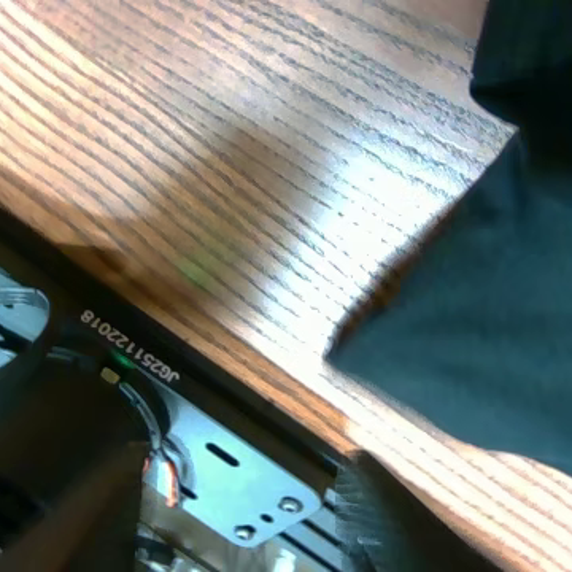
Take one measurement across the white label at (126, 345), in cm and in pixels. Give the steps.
Real size: about 4.3 cm
Opposite edges: (83, 315), (175, 380)
Apparent size = sqrt((175 - 83)^2 + (380 - 315)^2) = 113 px
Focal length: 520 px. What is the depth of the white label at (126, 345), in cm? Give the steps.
Depth = focal length * real size / apparent size = 520 * 4.3 / 113 = 19.8 cm
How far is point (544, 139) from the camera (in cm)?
13.3
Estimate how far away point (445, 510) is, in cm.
22.5
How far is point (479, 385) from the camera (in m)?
0.178
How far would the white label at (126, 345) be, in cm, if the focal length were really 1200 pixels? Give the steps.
Depth = focal length * real size / apparent size = 1200 * 4.3 / 113 = 45.7 cm
